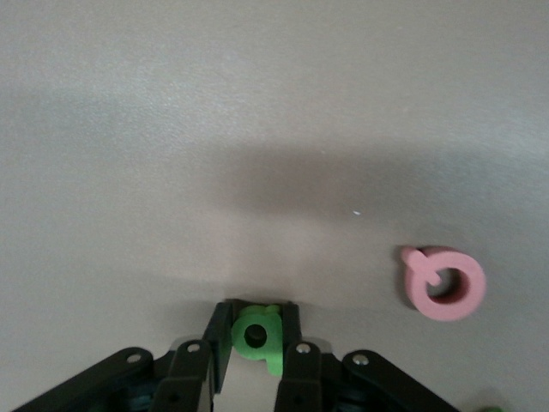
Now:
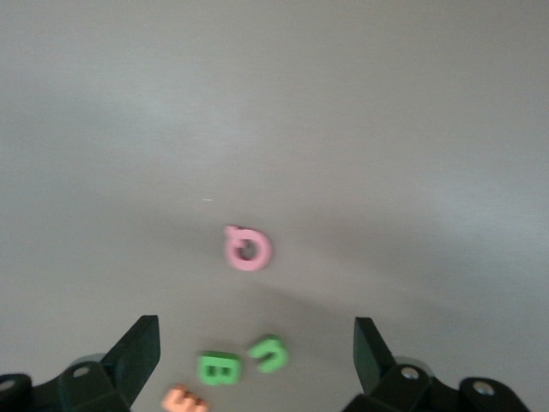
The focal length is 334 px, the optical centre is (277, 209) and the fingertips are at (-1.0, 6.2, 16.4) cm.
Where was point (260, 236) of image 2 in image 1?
[468, 260]
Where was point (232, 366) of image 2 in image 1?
out of view
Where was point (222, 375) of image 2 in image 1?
out of view
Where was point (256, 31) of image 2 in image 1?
out of view
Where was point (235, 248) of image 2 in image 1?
[427, 287]
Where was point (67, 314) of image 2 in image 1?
out of view
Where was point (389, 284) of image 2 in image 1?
out of view
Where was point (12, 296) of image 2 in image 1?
out of view
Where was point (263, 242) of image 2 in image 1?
[475, 270]
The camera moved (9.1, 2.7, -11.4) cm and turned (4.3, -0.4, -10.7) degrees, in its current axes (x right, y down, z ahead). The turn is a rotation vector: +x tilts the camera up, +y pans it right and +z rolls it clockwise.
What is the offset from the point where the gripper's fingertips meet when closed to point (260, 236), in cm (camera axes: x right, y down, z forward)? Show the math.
Same point in image 1: (468, 260)
Lens distortion: small
Corrected for the turn = (468, 260) rotated by (-4.3, 0.4, 10.7) degrees = (459, 322)
Shift in x = 459 - 260 = 199 px
Pixels from centre = 459 - 277 = 182 px
Depth = (focal length × move right - pixels from centre × move ahead) / shift = (334 × 9.1 - 182 × (-11.4)) / 199 = (3039.4 - (-2074.8)) / 199 = 5114.2 / 199 = 25.7 cm
Right of the camera = (x - centre x) × depth / focal length = (260 - 277) × 25.7 / 334 = -1.3 cm
Down from the camera = (y - centre y) × depth / focal length = (236 - 209) × 25.7 / 334 = 2.1 cm
Offset = (right, down, depth) - fingertips = (-1.3, 2.1, 25.7) - (-1.0, 6.2, 16.4) = (-0.3, -4.1, 9.3) cm
If I closed now, would that point be between the fingertips? no
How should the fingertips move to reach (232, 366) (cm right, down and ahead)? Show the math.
Same point in image 1: out of view, so can't triangulate
Depth ≈ 26.7 cm
Right of the camera = (x - centre x) × depth / focal length = (232 - 277) × 26.7 / 334 = -3.6 cm
Down from the camera = (y - centre y) × depth / focal length = (366 - 209) × 26.7 / 334 = 12.6 cm
Offset = (right, down, depth) - fingertips = (-3.6, 12.6, 26.7) - (-1.0, 6.2, 16.4) = (-2.6, 6.4, 10.3) cm
If I closed now, would that point be between the fingertips? no
